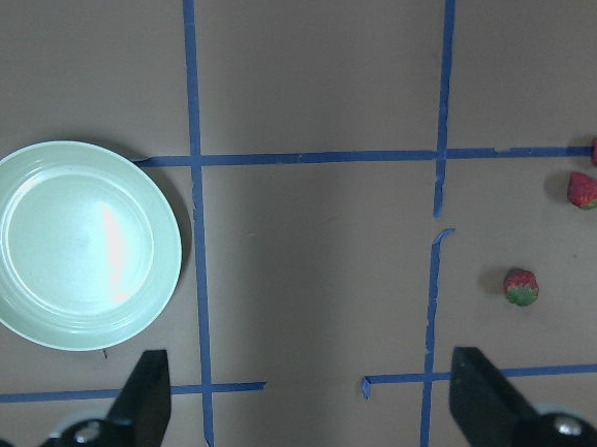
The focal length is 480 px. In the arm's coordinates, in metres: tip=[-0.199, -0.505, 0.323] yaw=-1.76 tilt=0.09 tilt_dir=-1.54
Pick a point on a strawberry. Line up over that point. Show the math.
Strawberry: pixel (582, 190)
Where the gripper would land: (266, 224)
Gap right in the picture: about 0.307 m
Gap up in the picture: about 0.026 m
Picture right, in the arm's axes = (cos(yaw), sin(yaw)) = (cos(-1.76), sin(-1.76)) = (-0.188, -0.982)
Picture up, in the arm's axes = (-sin(yaw), cos(yaw)) = (0.982, -0.188)
Move = gap right * picture right + gap up * picture up = 0.307 * (-0.188, -0.982) + 0.026 * (0.982, -0.188) = (-0.032, -0.306) m
Goal = tip + move = (-0.199, -0.505) + (-0.032, -0.306) = (-0.231, -0.811) m
Distance to move = sqrt((-0.032)^2 + (-0.306)^2) = 0.308 m
Lined up already (within 0.02 m)? 0.308 >= 0.02, so no
